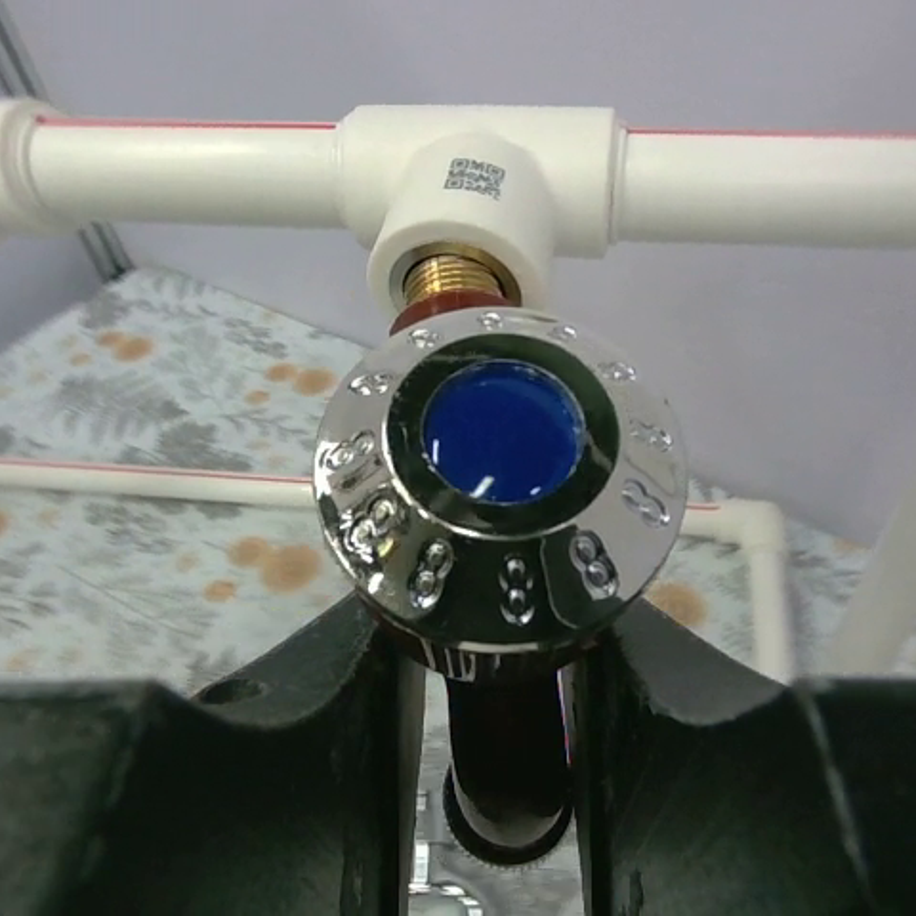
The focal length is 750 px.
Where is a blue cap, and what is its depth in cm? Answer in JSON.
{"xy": [504, 458], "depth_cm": 7.7}
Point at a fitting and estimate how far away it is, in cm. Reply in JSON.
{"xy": [479, 182], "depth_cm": 15.2}
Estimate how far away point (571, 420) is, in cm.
7.9
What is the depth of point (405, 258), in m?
0.152
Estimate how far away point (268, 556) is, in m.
0.580
